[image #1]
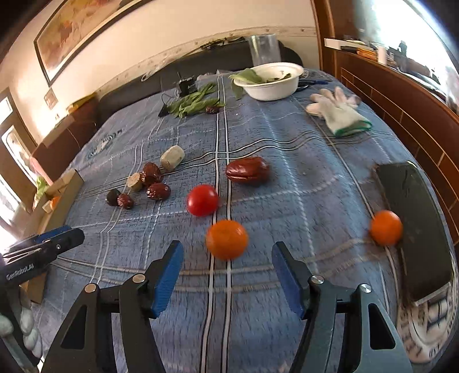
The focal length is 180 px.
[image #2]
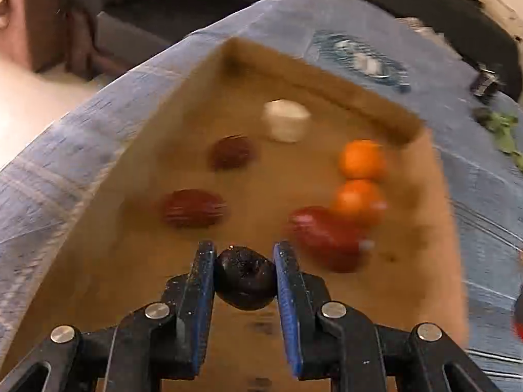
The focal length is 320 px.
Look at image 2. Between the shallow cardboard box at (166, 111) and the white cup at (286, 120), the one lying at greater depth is the white cup.
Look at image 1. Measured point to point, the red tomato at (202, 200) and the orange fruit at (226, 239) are 0.049 m apart.
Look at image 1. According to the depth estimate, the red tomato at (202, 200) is 0.163 m from the camera.
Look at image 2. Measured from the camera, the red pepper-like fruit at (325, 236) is 0.168 m away.
